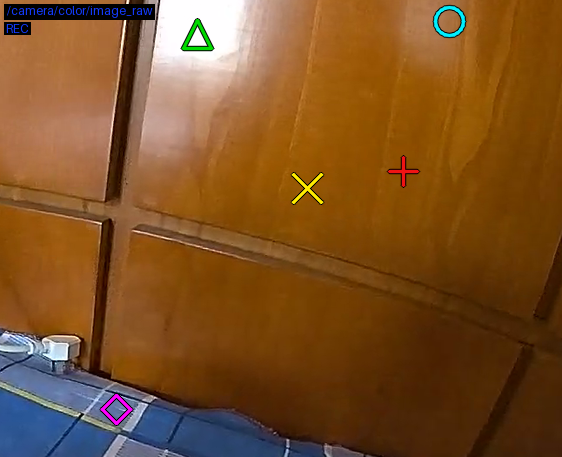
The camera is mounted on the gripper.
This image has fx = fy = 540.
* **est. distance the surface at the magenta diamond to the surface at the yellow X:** 24.5 centimetres
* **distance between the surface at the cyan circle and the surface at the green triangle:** 19.8 centimetres
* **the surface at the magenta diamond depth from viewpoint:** 42.0 centimetres
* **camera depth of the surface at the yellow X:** 42.9 centimetres
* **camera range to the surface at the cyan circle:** 38.7 centimetres
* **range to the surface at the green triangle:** 40.9 centimetres
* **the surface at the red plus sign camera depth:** 41.9 centimetres
